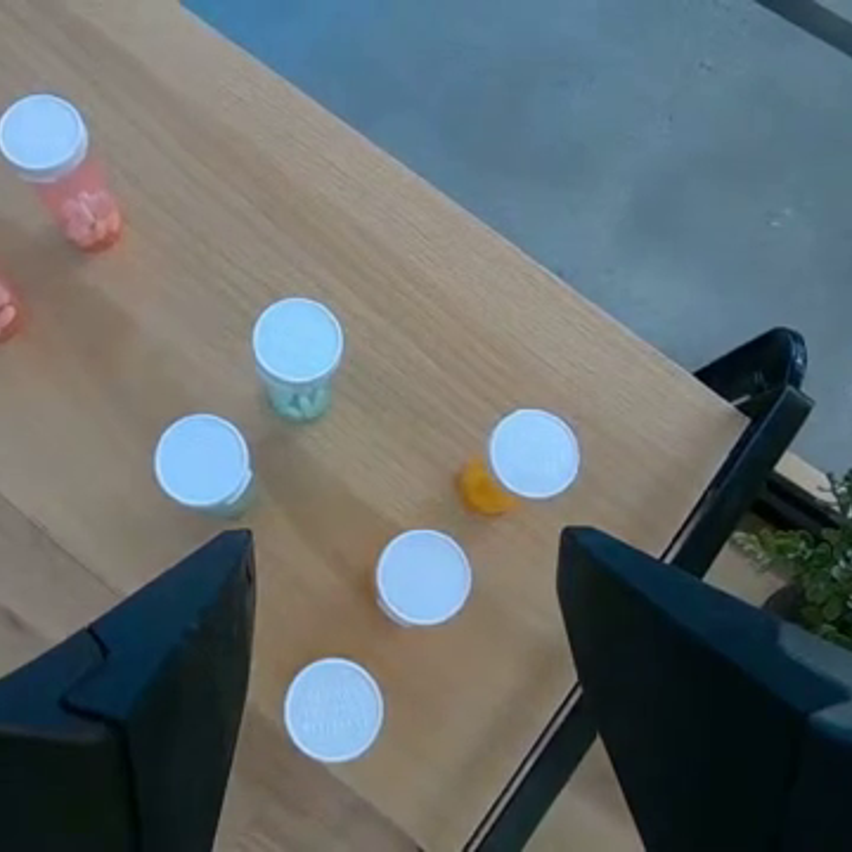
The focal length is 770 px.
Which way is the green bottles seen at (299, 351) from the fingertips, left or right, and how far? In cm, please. 2.4 centimeters left.
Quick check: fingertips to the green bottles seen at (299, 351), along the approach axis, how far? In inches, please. 4.8 inches.
